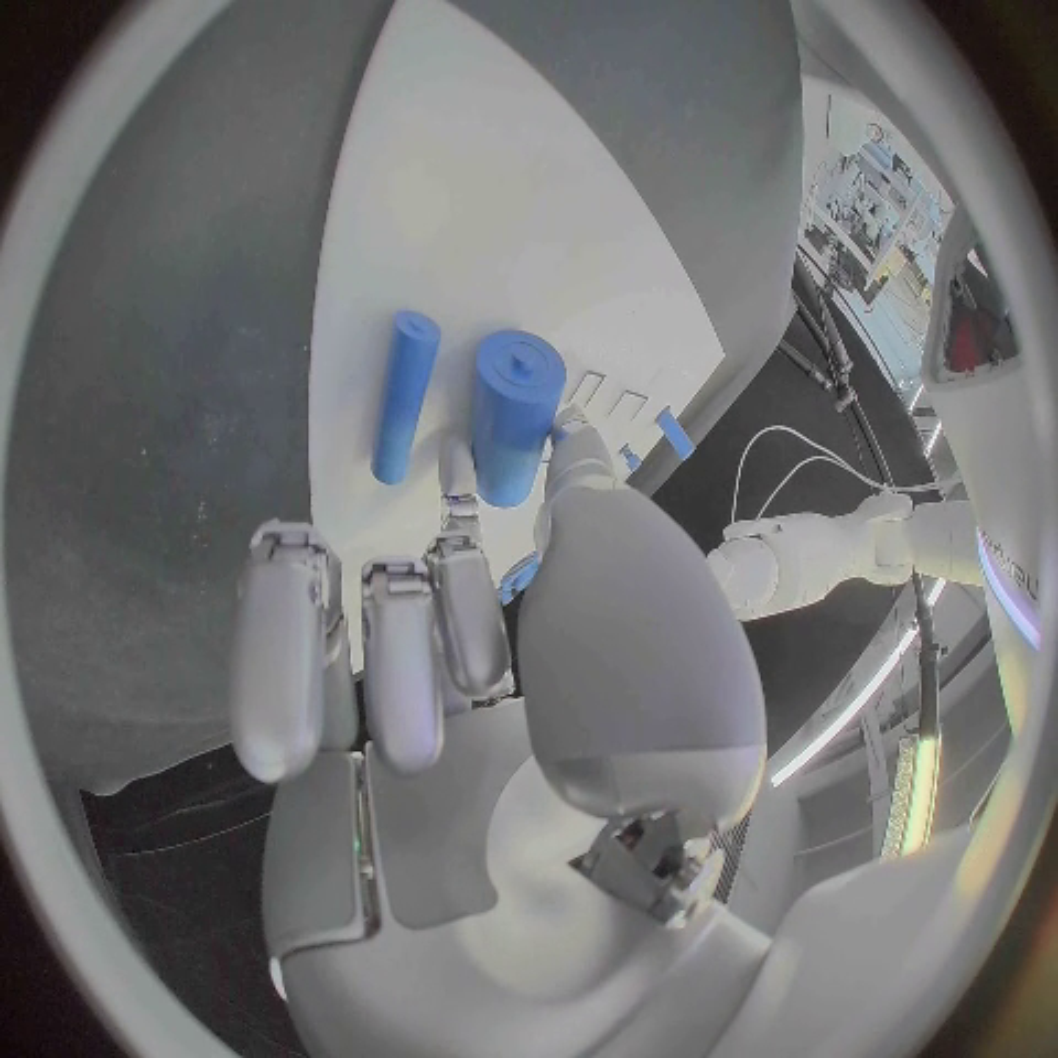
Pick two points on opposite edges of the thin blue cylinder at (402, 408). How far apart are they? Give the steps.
Physical span ≈ 5.0 cm
Opposite edges: (389, 484), (420, 313)
Apparent span = √((420 − 389)² + (484 − 313)²) = 174 px
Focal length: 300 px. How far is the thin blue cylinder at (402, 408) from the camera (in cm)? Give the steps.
Depth = focal length × physical span / apparent span = 300 × 5.0 / 174 = 8.6 cm
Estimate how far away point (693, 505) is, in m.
0.715
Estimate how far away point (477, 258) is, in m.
0.079
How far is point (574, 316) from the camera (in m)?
0.121
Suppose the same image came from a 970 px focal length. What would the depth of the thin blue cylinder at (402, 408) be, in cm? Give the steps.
Depth = focal length × physical span / apparent span = 970 × 5.0 / 174 = 27.9 cm
